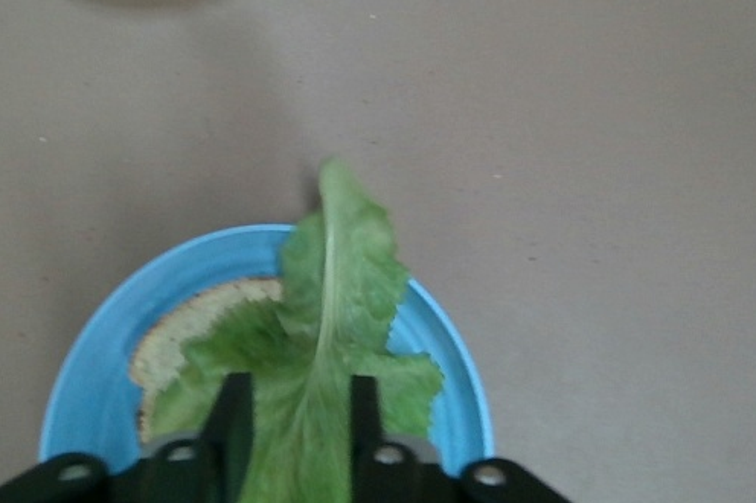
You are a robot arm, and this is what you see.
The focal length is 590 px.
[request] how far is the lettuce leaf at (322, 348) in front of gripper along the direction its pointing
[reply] 8.8 centimetres.
